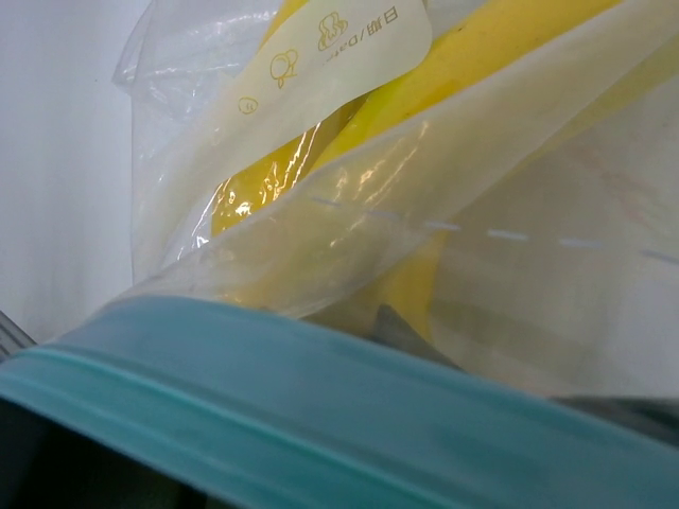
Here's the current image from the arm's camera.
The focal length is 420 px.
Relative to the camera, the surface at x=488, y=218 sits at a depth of 189 mm.
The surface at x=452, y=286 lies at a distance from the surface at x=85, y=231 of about 359 mm.
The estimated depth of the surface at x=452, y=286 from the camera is 200 mm.
